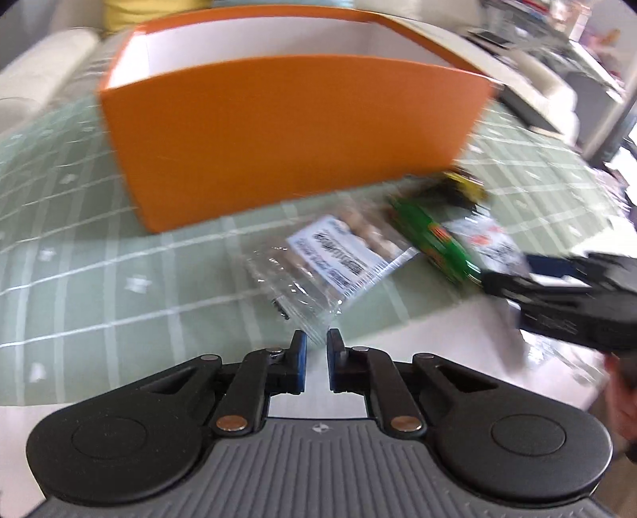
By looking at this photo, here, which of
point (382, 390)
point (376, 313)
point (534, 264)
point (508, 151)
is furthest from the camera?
point (508, 151)

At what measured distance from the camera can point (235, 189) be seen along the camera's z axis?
7.34 inches

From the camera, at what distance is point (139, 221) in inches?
7.73

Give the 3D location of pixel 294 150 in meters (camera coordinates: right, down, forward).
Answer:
(-0.016, -0.073, 0.179)

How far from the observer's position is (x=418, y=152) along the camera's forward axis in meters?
0.227

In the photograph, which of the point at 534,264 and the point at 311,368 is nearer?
the point at 311,368

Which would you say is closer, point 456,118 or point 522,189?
point 456,118

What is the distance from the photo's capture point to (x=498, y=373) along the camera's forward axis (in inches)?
6.79

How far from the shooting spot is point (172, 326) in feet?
0.528

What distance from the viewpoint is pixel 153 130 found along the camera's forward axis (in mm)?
124

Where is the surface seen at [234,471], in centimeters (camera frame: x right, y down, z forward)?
(-1.6, 3.9, 4.5)

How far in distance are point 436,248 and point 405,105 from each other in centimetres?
10.4

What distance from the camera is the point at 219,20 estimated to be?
8.81 inches

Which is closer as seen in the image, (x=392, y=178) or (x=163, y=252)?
(x=163, y=252)

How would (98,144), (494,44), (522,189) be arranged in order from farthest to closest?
(494,44), (522,189), (98,144)

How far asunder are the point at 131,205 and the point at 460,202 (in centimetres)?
27.8

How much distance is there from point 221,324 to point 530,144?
53.2 centimetres

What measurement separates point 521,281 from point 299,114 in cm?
17.5

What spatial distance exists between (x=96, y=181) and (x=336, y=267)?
9.35 inches

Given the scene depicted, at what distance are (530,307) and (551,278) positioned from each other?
0.100 meters

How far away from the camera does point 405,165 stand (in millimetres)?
236

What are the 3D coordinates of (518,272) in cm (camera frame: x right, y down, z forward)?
(16.5, 0.5, 20.7)

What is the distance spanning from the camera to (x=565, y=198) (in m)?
0.317
